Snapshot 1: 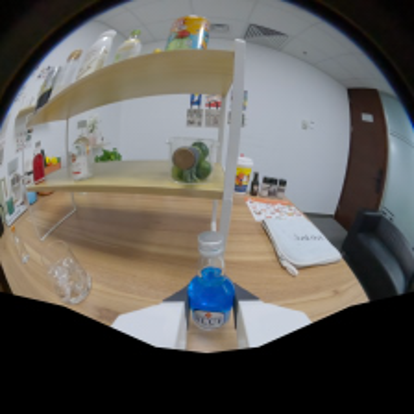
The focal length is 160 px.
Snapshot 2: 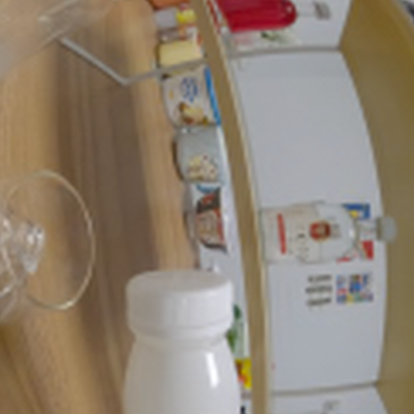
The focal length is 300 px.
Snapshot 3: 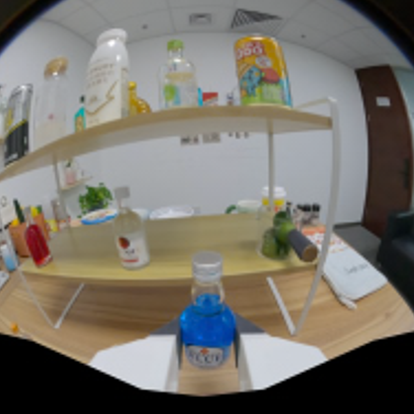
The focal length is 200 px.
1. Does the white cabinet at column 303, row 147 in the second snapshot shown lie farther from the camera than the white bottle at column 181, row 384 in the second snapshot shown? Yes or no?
Yes.
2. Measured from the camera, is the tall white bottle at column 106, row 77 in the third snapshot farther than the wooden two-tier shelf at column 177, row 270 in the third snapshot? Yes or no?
No.
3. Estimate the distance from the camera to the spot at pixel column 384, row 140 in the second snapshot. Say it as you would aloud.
Twenty-nine centimetres.
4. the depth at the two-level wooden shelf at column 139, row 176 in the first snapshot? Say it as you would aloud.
Twenty-two centimetres.
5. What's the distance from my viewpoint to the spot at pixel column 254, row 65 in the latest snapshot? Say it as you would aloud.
Fourteen centimetres.
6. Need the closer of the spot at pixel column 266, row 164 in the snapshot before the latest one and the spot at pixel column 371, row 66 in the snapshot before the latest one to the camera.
The spot at pixel column 371, row 66 in the snapshot before the latest one.
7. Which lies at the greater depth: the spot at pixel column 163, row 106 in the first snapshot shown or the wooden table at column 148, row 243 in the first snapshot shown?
The spot at pixel column 163, row 106 in the first snapshot shown.
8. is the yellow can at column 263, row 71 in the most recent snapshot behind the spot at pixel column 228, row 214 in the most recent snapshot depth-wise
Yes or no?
No.
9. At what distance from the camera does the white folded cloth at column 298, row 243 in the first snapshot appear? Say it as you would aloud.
Thirty-three centimetres.
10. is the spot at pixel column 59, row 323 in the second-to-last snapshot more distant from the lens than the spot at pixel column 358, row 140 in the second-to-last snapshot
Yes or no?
No.
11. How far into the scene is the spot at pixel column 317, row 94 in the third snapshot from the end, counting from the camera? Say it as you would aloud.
One hundred forty-six centimetres.
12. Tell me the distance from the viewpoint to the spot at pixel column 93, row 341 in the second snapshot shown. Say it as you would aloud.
Twenty-four centimetres.
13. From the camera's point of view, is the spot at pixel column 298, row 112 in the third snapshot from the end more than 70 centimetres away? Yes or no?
Yes.
